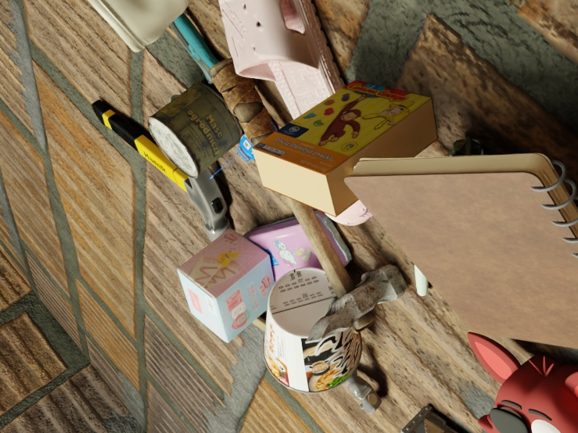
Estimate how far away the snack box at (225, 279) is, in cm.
92.8
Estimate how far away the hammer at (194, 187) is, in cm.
105.0
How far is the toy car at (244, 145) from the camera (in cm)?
81.6
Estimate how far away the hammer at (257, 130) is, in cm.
75.7
